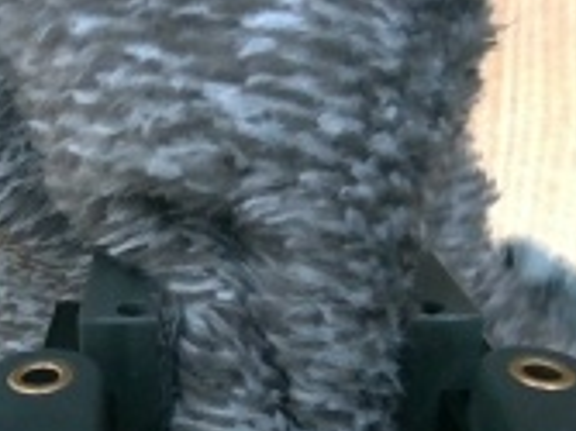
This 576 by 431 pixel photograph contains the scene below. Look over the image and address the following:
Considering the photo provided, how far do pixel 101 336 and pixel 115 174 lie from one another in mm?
18

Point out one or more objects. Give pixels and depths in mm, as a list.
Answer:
- fuzzy grey plush cloth (232, 132): 81 mm

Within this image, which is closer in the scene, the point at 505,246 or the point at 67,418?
the point at 67,418

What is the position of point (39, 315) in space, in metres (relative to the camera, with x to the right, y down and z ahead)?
(-0.038, 0.015, 0.110)

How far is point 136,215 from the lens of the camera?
0.086 metres

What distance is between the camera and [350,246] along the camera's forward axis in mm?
82

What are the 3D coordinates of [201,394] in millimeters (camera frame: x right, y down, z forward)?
(-10, 20, 82)

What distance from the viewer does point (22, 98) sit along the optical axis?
0.090m

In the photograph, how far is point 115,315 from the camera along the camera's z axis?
7.9cm

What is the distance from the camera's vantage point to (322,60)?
0.268 ft

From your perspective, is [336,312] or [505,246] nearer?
[336,312]

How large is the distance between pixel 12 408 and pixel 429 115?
0.056 m

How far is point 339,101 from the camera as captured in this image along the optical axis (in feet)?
0.269

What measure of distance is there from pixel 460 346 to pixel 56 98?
0.054 meters

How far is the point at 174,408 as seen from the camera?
82 millimetres

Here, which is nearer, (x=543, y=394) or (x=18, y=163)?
(x=543, y=394)

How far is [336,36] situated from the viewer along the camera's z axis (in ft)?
0.270
